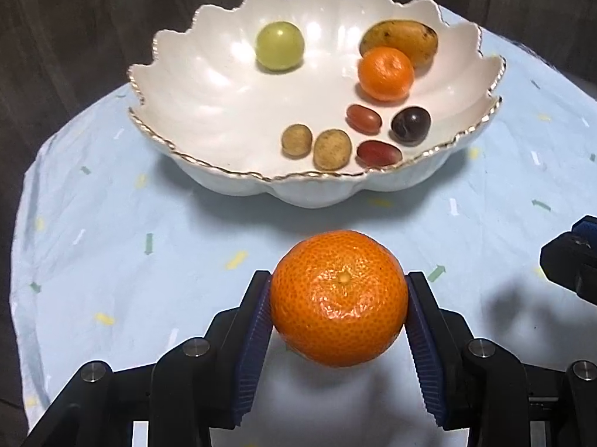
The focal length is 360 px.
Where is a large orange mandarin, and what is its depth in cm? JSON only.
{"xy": [337, 286], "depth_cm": 9.7}
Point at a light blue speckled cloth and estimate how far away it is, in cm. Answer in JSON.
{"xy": [129, 257], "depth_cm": 20.0}
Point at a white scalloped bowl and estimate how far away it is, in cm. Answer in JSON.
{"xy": [213, 112], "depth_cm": 28.5}
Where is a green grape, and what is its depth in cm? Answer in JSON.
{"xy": [278, 46], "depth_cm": 30.3}
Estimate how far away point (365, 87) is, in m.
0.28
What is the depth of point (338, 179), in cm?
16.1
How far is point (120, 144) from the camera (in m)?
0.27
